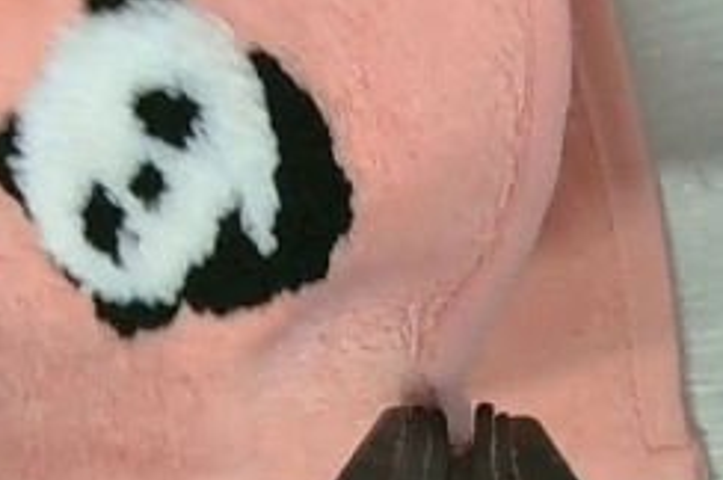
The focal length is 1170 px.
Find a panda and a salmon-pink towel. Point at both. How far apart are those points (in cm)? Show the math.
Panda: at (164, 158), depth ≈ 19.4 cm
Salmon-pink towel: at (78, 84), depth ≈ 19.4 cm
Difference in the image plane ≈ 1.9 cm
Depth difference = 19.4 − 19.4 = 0.0 cm
Straight-line distance = √(difference in the image plane² + depth difference²) = √(1.9² + 0.0²) = 1.9 cm
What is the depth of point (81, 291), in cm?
21.3
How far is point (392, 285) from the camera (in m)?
0.183
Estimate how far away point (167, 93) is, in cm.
18.9
